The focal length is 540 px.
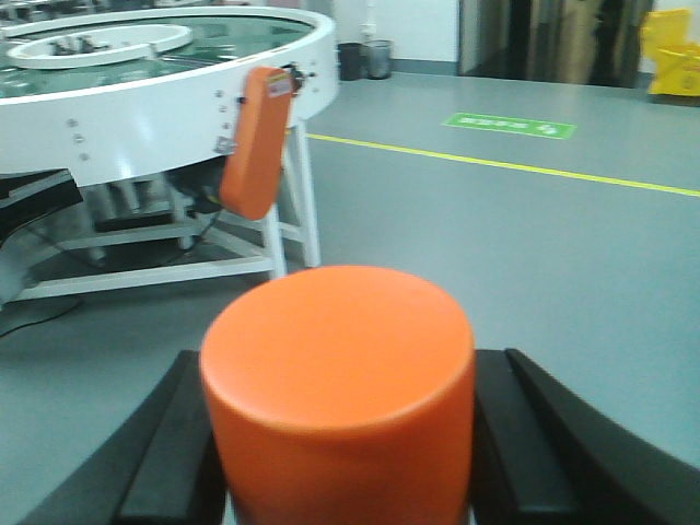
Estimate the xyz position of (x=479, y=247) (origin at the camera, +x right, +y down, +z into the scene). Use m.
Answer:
(0.521, 0.014, 2.163)

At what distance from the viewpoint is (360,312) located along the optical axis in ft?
0.30

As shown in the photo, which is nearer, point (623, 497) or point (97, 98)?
point (623, 497)

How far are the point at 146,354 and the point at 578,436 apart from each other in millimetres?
1745

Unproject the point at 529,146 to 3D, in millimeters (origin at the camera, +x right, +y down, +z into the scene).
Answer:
(1036, -564, 3121)

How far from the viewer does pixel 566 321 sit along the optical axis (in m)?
1.75

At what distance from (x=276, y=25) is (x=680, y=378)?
1.96 m

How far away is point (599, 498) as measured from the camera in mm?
75

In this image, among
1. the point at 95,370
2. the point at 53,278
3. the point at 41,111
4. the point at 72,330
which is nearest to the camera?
the point at 41,111

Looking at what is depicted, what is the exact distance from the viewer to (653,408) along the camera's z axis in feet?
4.70

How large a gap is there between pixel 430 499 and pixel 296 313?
0.117 feet

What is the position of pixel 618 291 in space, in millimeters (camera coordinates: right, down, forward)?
(923, 163, 1872)

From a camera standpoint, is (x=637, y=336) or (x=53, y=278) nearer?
(x=637, y=336)

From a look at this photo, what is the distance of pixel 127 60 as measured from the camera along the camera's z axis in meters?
1.77

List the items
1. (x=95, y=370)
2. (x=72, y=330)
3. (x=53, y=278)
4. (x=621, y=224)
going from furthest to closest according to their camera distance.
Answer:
(x=621, y=224) > (x=53, y=278) > (x=72, y=330) > (x=95, y=370)

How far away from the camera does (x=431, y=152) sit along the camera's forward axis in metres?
3.13

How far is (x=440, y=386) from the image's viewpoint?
0.08 meters

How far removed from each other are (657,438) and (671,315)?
0.54 meters

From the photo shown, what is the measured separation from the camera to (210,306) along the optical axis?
1861mm

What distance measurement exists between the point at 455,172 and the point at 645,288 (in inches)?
46.87

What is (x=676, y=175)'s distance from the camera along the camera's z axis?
2.65 m

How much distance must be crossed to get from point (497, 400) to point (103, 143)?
1.39 m

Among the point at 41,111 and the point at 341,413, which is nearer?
the point at 341,413
